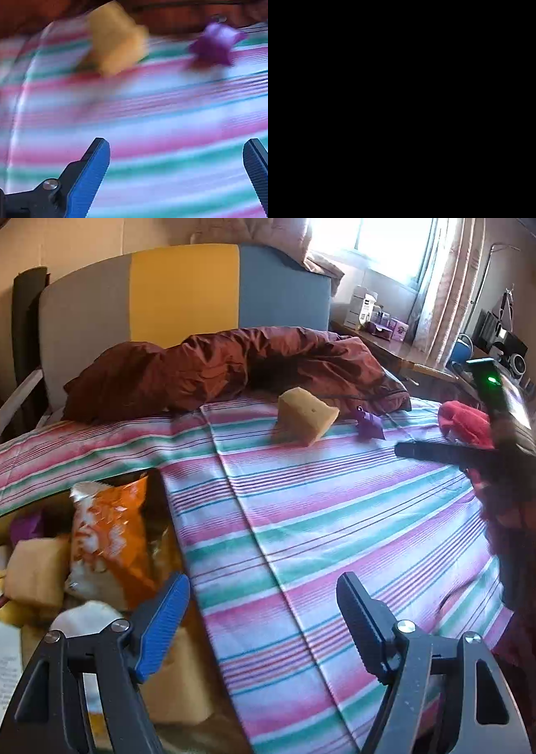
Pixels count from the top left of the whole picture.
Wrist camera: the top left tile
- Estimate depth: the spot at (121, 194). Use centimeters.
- I'd estimate 18 cm.
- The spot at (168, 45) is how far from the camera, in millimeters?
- Depth: 260 mm.
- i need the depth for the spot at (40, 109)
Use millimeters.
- Looks like 247 mm.
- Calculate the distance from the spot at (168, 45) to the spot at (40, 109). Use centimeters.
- Somewhere around 18 cm.
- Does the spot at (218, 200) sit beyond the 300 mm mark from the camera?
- no
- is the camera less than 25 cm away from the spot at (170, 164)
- yes
